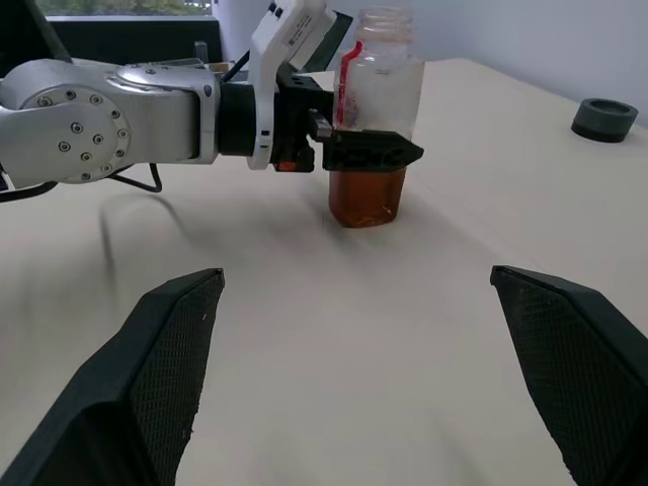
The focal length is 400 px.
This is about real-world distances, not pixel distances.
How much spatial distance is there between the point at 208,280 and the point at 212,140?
190mm

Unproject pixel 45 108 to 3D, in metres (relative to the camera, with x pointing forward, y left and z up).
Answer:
(0.206, 0.142, 0.070)

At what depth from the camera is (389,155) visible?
273mm

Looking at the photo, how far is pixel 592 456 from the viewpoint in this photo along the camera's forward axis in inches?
2.62

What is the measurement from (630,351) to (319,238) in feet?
0.89

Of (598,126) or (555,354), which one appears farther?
(598,126)

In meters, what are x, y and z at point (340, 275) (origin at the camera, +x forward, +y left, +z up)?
(0.293, -0.017, -0.024)

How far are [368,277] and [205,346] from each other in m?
0.21

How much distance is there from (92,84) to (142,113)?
2.9 cm

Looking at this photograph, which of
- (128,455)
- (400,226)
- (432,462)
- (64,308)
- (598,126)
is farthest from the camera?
(598,126)

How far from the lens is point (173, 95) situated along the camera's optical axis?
23.9 centimetres

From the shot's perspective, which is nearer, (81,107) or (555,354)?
(555,354)

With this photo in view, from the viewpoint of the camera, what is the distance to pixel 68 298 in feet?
0.88

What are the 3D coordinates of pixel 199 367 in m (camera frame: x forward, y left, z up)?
(0.085, 0.025, -0.026)

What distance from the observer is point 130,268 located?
11.50 inches

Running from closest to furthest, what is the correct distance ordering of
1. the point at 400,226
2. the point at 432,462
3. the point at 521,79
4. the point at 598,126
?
the point at 432,462 < the point at 400,226 < the point at 598,126 < the point at 521,79

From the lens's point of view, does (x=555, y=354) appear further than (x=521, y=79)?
No

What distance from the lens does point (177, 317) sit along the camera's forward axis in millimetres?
74

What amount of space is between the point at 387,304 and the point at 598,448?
0.682ft

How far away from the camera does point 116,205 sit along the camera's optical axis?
13.94 inches

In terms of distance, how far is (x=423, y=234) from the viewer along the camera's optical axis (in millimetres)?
336

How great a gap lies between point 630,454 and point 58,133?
25.9 centimetres

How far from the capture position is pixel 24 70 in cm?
20.9
